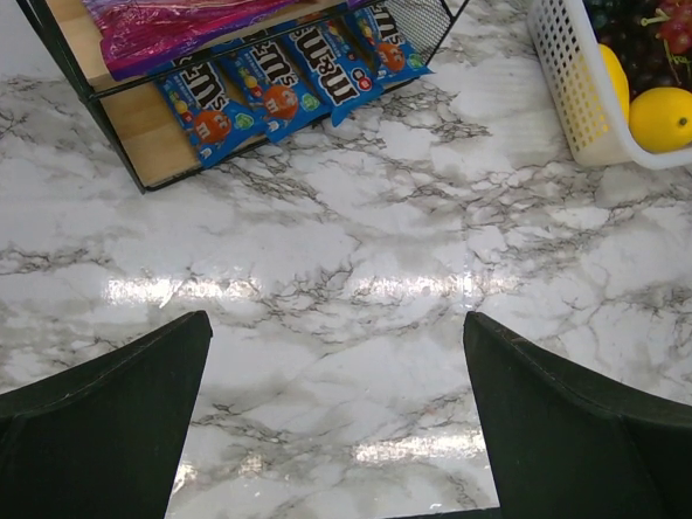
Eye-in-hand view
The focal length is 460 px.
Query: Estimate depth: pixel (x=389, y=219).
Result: About 451 millimetres
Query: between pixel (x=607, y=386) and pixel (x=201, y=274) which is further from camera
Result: Pixel (x=201, y=274)
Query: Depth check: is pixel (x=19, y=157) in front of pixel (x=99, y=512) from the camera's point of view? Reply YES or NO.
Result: NO
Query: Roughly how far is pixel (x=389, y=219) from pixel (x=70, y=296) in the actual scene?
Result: About 289 millimetres
